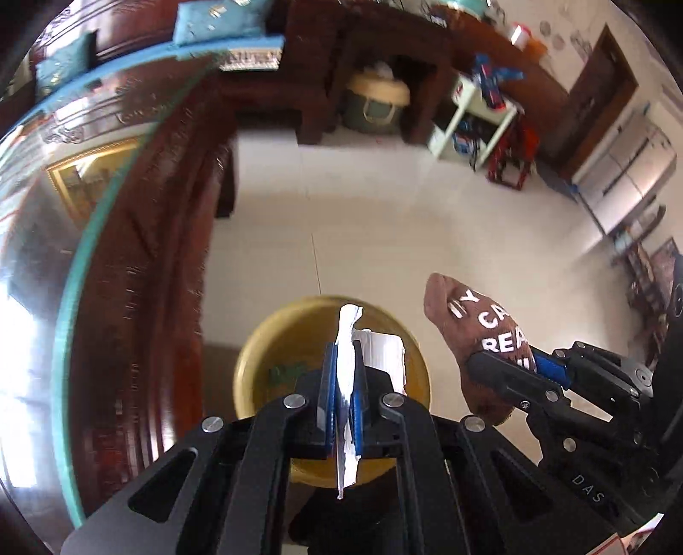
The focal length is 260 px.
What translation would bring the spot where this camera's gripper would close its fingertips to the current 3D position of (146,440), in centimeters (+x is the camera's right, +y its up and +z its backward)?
(-17.7, -10.6, -2.4)

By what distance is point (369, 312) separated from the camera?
0.414 m

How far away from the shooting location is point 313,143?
103.9cm

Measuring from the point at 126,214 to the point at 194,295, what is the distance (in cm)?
17.2

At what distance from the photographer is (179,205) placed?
305 mm

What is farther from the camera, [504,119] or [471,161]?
[471,161]

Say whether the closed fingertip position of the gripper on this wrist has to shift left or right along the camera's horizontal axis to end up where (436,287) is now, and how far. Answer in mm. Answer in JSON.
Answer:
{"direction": "right", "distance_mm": 47}

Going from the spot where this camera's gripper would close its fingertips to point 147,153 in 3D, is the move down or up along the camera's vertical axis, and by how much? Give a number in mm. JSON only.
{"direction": "up", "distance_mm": 162}

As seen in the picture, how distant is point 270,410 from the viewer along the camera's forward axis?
0.243 feet

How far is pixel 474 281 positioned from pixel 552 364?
2.900 ft

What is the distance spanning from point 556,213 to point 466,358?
7.614 feet

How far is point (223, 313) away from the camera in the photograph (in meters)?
0.621

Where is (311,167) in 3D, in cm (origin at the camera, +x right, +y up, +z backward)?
(-12.5, 47.5, -97.9)

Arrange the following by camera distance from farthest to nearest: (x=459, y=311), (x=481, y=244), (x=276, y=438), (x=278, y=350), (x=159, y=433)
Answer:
(x=481, y=244) → (x=278, y=350) → (x=159, y=433) → (x=459, y=311) → (x=276, y=438)

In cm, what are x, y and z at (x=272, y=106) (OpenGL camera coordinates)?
(-27.1, 69.3, -82.3)

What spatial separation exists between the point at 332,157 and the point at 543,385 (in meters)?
1.138

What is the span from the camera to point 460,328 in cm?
11.6

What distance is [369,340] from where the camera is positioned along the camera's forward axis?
0.133 meters

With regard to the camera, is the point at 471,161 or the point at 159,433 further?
the point at 471,161

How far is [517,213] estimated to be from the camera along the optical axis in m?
1.283

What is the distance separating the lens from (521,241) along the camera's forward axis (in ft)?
3.740

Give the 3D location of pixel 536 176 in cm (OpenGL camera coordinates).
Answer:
(184.1, 102.9, -183.9)

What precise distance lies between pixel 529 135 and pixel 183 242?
1938 millimetres

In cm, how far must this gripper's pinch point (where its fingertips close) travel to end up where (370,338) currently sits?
1.6

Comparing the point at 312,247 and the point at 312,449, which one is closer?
the point at 312,449

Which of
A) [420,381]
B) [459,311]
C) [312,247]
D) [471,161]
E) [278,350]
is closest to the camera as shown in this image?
[459,311]

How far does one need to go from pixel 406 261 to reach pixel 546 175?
8.386ft
